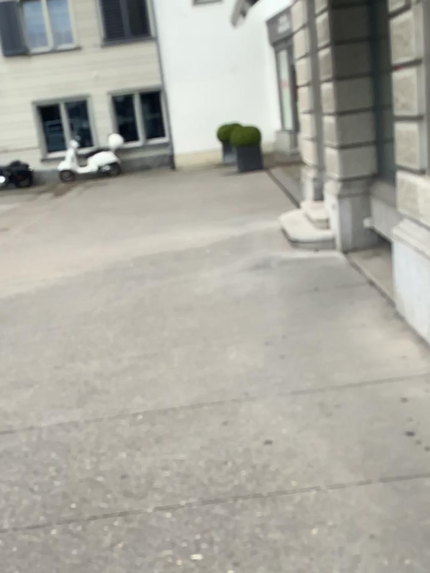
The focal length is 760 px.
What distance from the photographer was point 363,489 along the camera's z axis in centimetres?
324

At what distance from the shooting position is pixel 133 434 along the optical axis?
415cm

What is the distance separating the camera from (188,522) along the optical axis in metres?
3.16

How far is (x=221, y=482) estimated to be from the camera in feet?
11.4

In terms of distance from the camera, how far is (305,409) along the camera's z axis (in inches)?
165

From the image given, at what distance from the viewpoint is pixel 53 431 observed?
172 inches

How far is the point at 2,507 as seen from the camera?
11.5 feet

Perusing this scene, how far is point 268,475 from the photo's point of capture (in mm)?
3485
